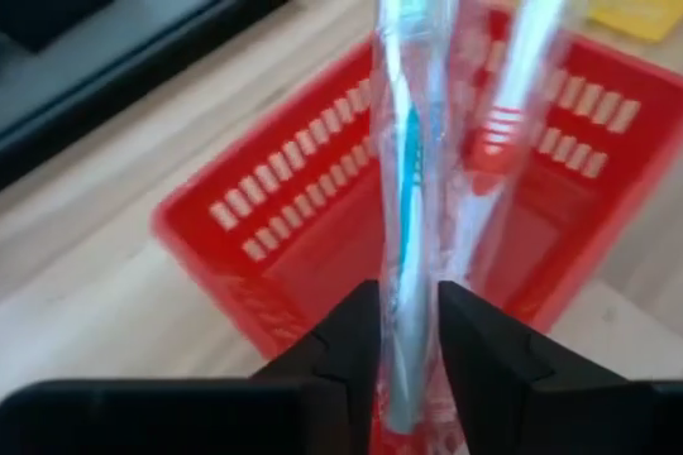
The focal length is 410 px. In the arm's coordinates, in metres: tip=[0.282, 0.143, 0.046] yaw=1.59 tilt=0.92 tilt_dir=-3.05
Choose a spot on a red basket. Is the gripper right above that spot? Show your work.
Red basket: pixel (281, 215)
Going straight down, the gripper lands at: (410, 302)
Error right in the picture ~ -0.051 m
Error up in the picture ~ 0.052 m
Picture right, in the arm's axes = (cos(yaw), sin(yaw)) = (cos(1.59), sin(1.59)) = (-0.019, 1.000)
Picture up, in the arm's axes = (-sin(yaw), cos(yaw)) = (-1.000, -0.019)
Move = error right * picture right + error up * picture up = -0.051 * (-0.019, 1.000) + 0.052 * (-1.000, -0.019) = (-0.051, -0.052) m
Target = tip + move = (0.282, 0.143) + (-0.051, -0.052) = (0.231, 0.091) m
Distance to move = sqrt((-0.051)**2 + (-0.052)**2) = 0.073 m
Lined up (within 0.02 m)? 0.073 >= 0.02, so no
